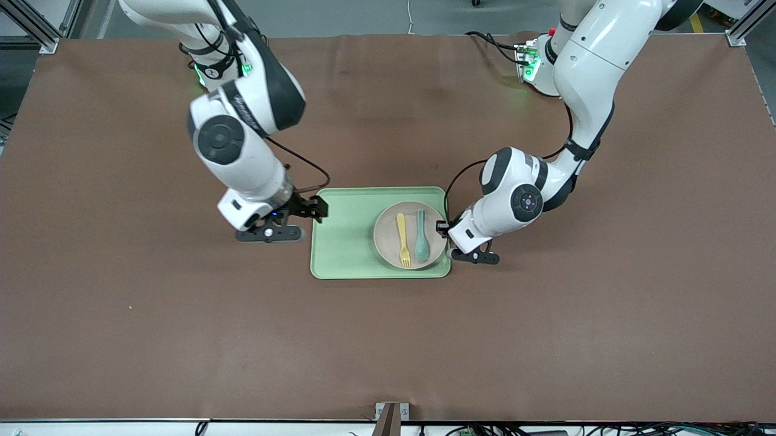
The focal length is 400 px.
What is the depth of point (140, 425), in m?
0.98
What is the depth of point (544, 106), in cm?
126.6
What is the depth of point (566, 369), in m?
1.00
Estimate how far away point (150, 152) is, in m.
1.24
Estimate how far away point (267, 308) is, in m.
1.06
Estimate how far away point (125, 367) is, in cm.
101.4
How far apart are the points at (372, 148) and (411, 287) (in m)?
0.45
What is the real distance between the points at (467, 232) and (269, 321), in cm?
57.4
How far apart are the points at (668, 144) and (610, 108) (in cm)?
68.3
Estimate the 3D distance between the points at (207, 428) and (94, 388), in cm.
30.5
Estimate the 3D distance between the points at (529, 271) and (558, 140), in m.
0.43
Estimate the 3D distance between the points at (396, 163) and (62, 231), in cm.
98.8
